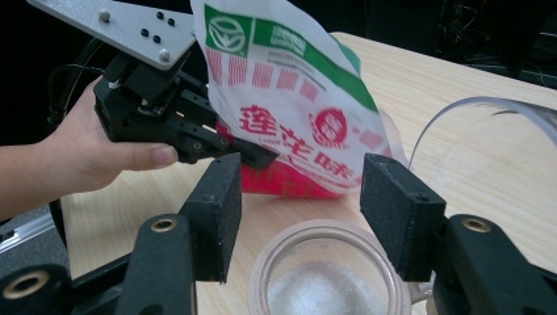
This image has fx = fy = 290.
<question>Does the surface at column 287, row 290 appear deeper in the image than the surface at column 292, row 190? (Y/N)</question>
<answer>N</answer>
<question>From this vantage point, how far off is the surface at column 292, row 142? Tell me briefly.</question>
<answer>Approximately 7.3 inches.</answer>
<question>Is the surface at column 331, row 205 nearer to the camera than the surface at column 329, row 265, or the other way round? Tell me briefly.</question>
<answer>The surface at column 329, row 265, I think.</answer>
